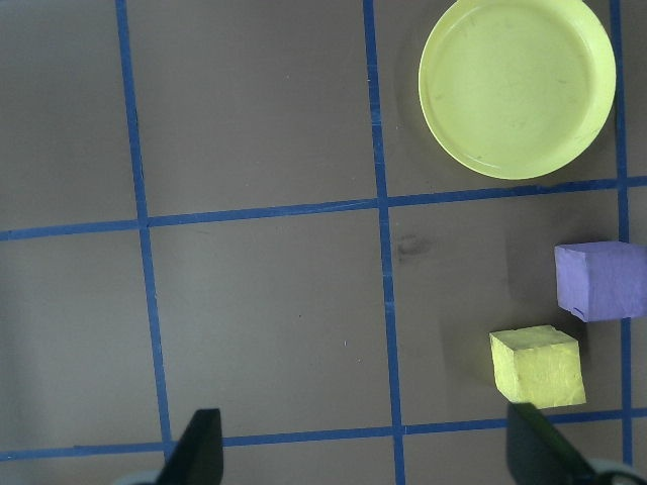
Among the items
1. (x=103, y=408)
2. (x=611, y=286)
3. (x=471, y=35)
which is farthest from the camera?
(x=103, y=408)

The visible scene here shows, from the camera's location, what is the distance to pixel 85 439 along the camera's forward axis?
50.1cm

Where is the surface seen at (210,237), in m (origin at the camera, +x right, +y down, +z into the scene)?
(-0.119, -0.004, 0.477)

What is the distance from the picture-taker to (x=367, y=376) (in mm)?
488

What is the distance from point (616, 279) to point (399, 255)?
194 millimetres

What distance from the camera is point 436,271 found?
1.563 ft

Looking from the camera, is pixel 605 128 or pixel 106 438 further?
pixel 106 438

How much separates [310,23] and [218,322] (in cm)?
31.4

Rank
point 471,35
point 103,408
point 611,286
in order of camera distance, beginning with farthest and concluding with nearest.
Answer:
point 103,408 → point 471,35 → point 611,286

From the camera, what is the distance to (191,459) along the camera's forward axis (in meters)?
0.12

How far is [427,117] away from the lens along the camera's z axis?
17.54 inches

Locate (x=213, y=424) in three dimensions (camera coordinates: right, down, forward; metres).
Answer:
(-0.033, 0.053, 0.135)

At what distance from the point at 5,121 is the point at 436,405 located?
20.82 inches

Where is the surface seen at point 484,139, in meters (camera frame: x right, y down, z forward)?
(0.155, -0.100, 0.460)

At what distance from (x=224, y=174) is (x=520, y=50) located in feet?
1.03

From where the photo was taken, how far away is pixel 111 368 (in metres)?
0.49

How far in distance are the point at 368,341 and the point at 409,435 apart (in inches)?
4.40

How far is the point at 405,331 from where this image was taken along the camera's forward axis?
483mm

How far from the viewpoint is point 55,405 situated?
1.634ft

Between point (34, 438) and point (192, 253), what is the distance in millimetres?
269

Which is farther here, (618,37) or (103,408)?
(103,408)

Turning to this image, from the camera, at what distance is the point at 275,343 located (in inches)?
19.16

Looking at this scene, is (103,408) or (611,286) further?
(103,408)
